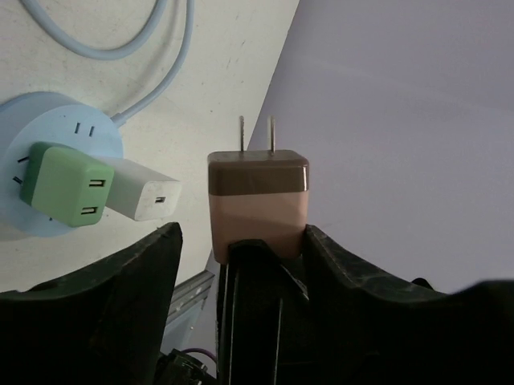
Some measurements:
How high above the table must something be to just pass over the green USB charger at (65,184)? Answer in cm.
7.4

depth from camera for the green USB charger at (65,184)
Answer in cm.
18.2

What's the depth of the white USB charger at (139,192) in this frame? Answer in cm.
21.8

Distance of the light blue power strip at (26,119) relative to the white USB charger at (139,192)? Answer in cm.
7.8

